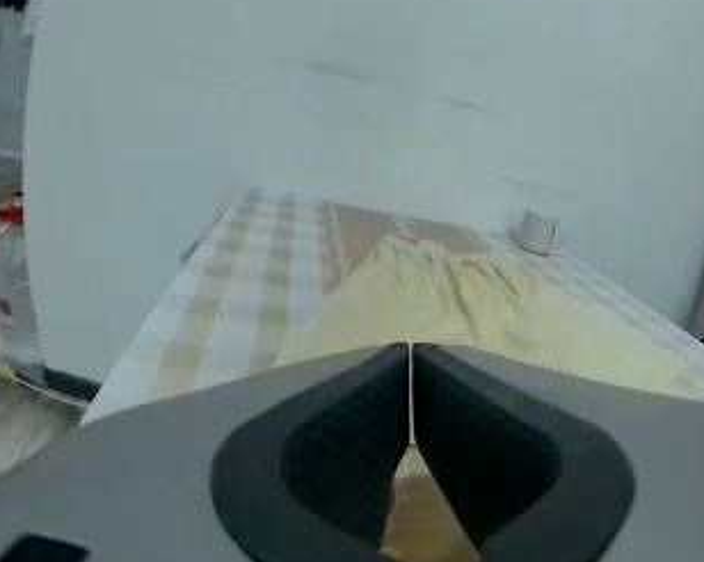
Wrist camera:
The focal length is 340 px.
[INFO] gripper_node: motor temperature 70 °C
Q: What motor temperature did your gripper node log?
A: 70 °C
Q: For my depth test, please say which of the surface at (501, 33) and the pants @ (451, 295) is the farther object.
A: The surface at (501, 33)
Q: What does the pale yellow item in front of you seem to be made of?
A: Soft fabric
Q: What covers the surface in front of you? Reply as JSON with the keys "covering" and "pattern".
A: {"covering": "tablecloth", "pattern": "checked"}
Q: How far apart, point to point, are the surface at (126, 87) and the pants @ (451, 295)?
A: 72.9 cm
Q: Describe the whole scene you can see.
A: Your gripper's jaws are closed in front of a table set against a plain, pale wall with a few scuff marks. A pale yellow piece of clothing with a gathered edge is spread on the table, and a light-coloured mug stands near the wall. Off to the left, a clear container with a red top is partly in view.
